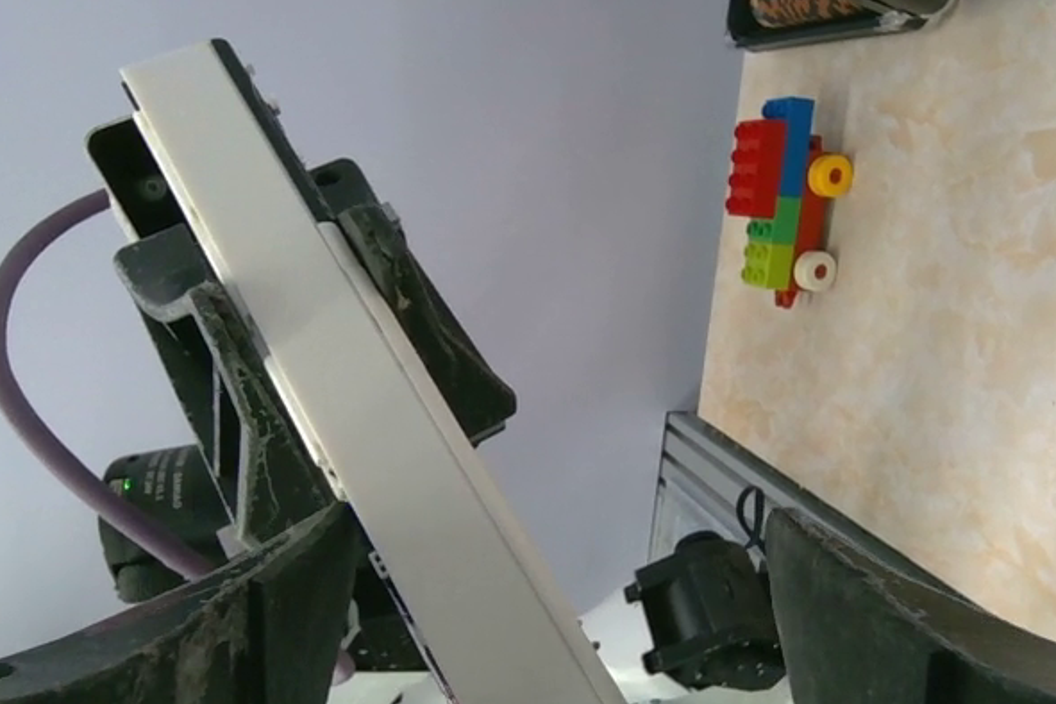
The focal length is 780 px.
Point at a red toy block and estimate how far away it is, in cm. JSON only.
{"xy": [756, 154], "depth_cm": 51.6}
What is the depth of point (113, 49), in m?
0.557
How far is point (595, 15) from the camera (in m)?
0.654
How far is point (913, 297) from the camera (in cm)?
47.3
